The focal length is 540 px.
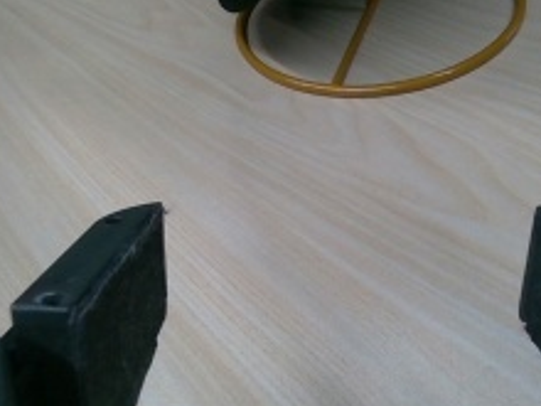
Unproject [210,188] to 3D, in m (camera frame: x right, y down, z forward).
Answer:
(-0.026, -0.006, 0.234)

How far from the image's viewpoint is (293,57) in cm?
28.3

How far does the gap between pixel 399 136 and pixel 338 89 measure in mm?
42

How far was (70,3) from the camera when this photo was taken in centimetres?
38.0

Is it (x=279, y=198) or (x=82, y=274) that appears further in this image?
(x=279, y=198)

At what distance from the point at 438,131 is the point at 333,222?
0.215 ft

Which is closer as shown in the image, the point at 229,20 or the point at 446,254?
the point at 446,254

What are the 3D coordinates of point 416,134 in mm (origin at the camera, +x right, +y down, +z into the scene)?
(64, -30, 230)

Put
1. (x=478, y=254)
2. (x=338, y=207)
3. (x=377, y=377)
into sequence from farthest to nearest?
(x=338, y=207) > (x=478, y=254) > (x=377, y=377)

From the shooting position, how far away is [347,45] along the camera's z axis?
0.917 feet

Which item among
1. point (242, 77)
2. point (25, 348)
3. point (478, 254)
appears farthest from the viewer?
point (242, 77)

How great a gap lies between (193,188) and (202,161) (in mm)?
16

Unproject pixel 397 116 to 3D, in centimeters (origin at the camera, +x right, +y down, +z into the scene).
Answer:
(5.7, -3.9, 24.0)

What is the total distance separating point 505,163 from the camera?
210mm

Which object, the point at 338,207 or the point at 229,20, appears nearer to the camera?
the point at 338,207

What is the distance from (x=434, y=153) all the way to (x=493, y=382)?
98 mm

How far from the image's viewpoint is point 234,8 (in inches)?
10.14

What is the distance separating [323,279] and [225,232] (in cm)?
4.6

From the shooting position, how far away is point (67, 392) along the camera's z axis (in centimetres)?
6.6

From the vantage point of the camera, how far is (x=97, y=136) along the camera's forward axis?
0.894ft

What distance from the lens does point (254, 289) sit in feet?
0.641

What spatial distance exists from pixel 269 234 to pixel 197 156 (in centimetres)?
6.1

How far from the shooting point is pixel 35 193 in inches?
9.97
